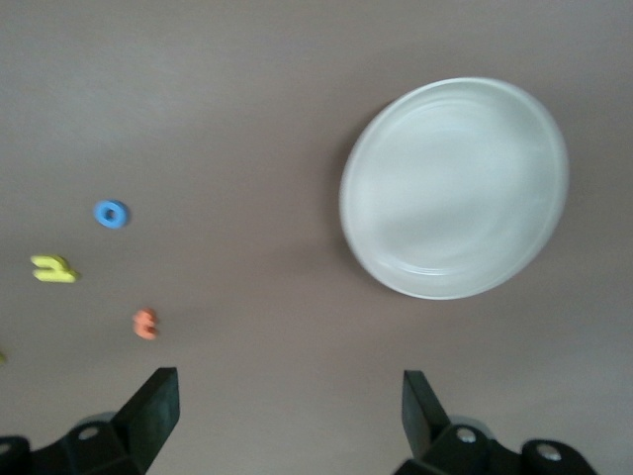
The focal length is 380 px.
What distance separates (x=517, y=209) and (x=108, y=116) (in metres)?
0.377

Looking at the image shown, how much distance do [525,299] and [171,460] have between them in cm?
44.2

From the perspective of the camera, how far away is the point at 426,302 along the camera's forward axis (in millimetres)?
396

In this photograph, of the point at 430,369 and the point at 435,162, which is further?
the point at 430,369

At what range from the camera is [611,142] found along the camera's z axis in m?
0.350

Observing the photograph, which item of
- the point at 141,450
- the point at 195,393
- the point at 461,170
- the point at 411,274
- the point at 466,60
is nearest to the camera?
the point at 141,450

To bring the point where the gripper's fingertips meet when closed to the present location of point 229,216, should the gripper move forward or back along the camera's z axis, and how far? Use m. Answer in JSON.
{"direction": "forward", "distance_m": 0.193}

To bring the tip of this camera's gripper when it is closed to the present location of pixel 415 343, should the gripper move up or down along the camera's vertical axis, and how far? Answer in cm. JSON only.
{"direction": "down", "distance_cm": 5.3}

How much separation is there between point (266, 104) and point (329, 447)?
388mm

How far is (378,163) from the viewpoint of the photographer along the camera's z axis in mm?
339

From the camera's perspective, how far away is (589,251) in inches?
15.15

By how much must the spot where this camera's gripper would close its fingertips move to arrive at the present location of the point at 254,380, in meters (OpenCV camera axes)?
(-0.060, 0.095, 0.254)

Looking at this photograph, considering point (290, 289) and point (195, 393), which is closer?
point (290, 289)

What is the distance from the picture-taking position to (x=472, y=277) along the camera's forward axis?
0.375m

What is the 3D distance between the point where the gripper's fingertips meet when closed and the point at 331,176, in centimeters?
22.0

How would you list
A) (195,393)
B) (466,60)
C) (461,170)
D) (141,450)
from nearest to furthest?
1. (141,450)
2. (466,60)
3. (461,170)
4. (195,393)

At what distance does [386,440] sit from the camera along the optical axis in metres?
0.452

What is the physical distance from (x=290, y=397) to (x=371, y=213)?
22.9 cm

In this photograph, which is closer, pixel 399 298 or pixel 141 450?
pixel 141 450

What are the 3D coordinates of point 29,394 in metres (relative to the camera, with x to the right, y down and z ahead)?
(-0.315, 0.169, 0.412)

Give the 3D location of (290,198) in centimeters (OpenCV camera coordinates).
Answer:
(-2.6, -3.7, 35.4)

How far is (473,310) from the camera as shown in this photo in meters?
0.401

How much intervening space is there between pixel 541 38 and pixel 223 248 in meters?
0.335

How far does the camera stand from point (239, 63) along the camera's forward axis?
315 millimetres

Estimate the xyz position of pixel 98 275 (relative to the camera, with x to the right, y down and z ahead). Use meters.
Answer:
(-0.215, 0.036, 0.371)

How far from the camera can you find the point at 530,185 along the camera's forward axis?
350 mm

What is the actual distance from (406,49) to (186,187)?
0.738ft
